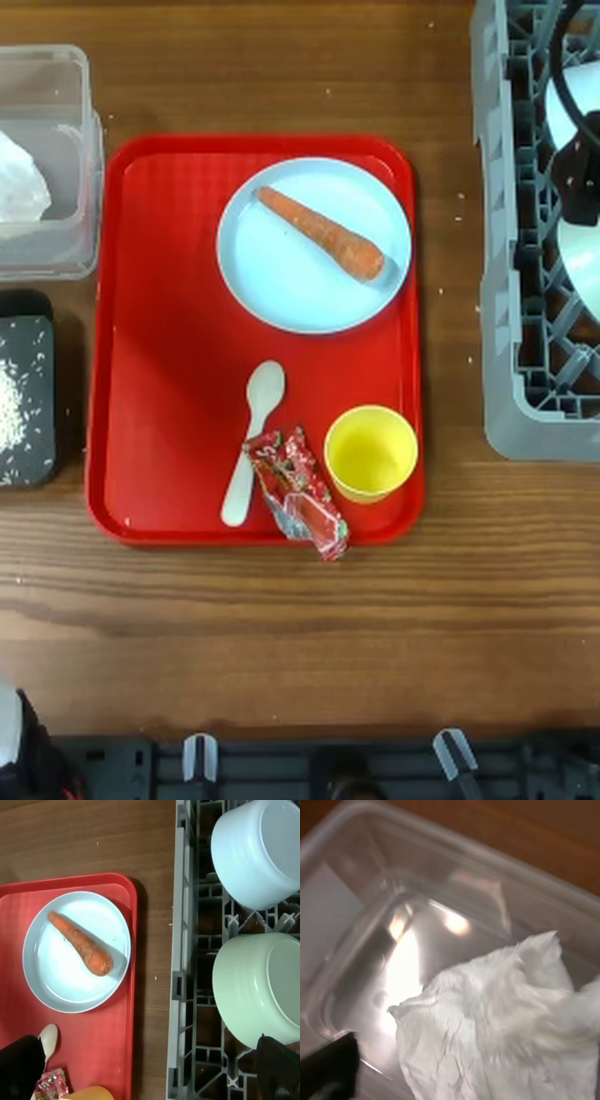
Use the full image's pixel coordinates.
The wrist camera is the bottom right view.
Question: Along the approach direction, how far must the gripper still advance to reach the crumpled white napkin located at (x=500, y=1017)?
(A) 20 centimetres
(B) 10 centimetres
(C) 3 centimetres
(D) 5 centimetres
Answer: B

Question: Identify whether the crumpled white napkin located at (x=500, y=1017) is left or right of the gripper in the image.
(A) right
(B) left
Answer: A

